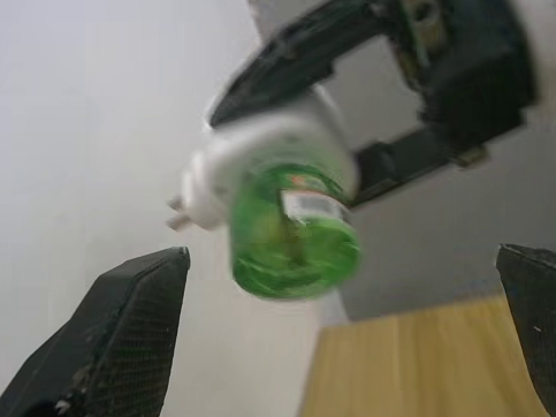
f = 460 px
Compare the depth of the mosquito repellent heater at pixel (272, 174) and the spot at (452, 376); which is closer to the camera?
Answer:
mosquito repellent heater at pixel (272, 174)
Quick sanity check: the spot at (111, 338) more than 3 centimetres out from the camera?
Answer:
yes
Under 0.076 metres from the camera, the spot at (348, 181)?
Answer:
no
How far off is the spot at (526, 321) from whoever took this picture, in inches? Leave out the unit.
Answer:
3.4
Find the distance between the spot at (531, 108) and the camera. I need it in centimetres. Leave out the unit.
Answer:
14.1
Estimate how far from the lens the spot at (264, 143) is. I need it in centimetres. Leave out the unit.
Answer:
14.7
